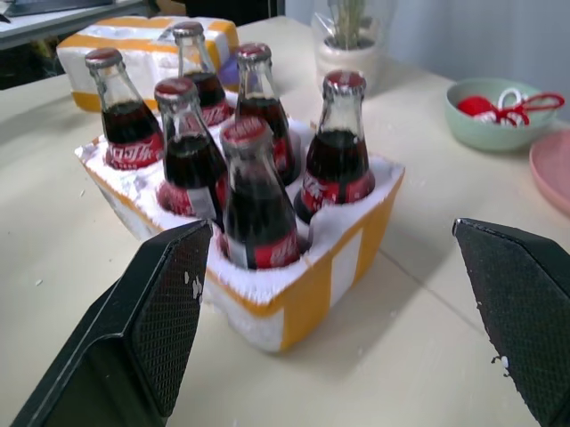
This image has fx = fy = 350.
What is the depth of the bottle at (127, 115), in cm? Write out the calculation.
True span ≈ 9.6 cm
Edge pixels: (113, 48), (138, 168)
Span in the image = √((138 − 113)² + (168 − 48)²) = 123 px
Depth = focal length × true span / span in the image = 350 × 9.6 / 123 = 27.3 cm
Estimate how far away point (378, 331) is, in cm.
30.2
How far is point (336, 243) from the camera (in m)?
0.23
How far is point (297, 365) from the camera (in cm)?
28.4
